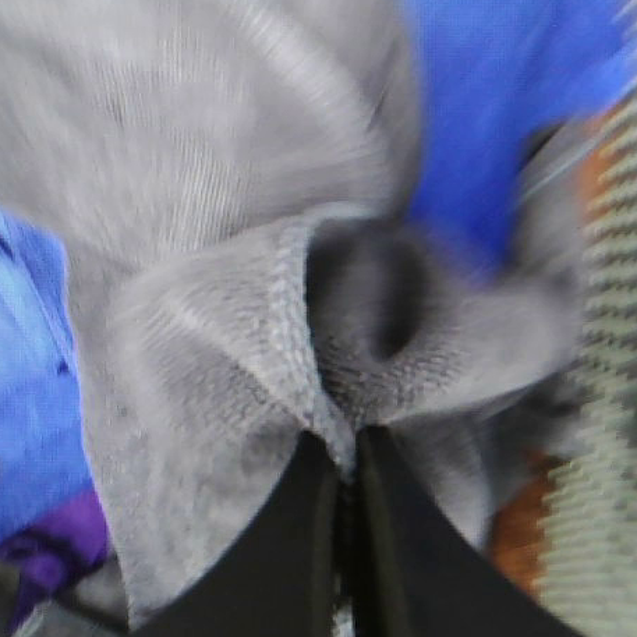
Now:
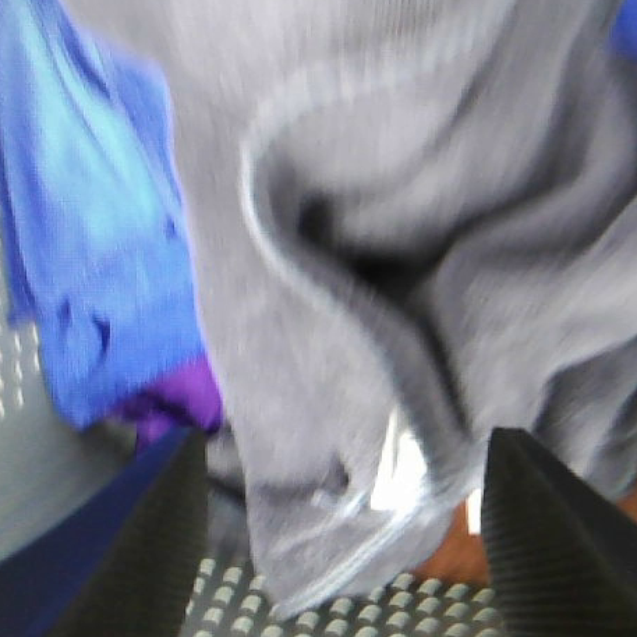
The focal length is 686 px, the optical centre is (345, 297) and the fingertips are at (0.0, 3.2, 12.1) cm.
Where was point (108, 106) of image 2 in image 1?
[10, 263]
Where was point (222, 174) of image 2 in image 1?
[108, 318]
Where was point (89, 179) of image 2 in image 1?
out of view
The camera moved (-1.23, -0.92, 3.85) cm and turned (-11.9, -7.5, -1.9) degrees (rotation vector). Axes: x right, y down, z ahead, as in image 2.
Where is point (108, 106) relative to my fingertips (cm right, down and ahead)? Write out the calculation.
Same point in image 1: (10, 263)
Lens distortion: small
Corrected for the turn = (10, 263) rotated by (11.9, 7.5, 1.9) degrees = (110, 113)
Shift in y = 113 - 106 = 7 px, too small to triangulate
Estimated depth ≈ 19.8 cm
Right of the camera = (x - centre x) * depth / focal length = (108 - 345) * 19.8 / 686 = -6.8 cm
Down from the camera = (y - centre y) * depth / focal length = (106 - 297) * 19.8 / 686 = -5.5 cm
Offset = (right, down, depth) - fingertips = (-6.8, -5.5, 19.8) - (0.0, 3.2, 12.1) = (-6.8, -8.7, 7.7) cm
Between the fingers? no
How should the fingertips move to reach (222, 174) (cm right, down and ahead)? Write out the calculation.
Same point in image 1: (108, 318)
Lens distortion: small
Corrected for the turn = (108, 318) rotated by (11.9, 7.5, 1.9) degrees = (204, 170)
Shift in x = 204 - 222 = -18 px
Pixels from centre = 204 - 345 = -141 px
Depth = (focal length * move right - pixels from centre * move ahead) / shift = (686 * (-1.23) - (-141) * 3.85) / (-18) = (-843.78 - (-542.85)) / (-18) = -300.93 / (-18) = 16.7 cm
Right of the camera = (x - centre x) * depth / focal length = (222 - 345) * 16.7 / 686 = -3.0 cm
Down from the camera = (y - centre y) * depth / focal length = (174 - 297) * 16.7 / 686 = -3.0 cm
Offset = (right, down, depth) - fingertips = (-3.0, -3.0, 16.7) - (0.0, 3.2, 12.1) = (-3.0, -6.2, 4.6) cm
Between the fingers? no
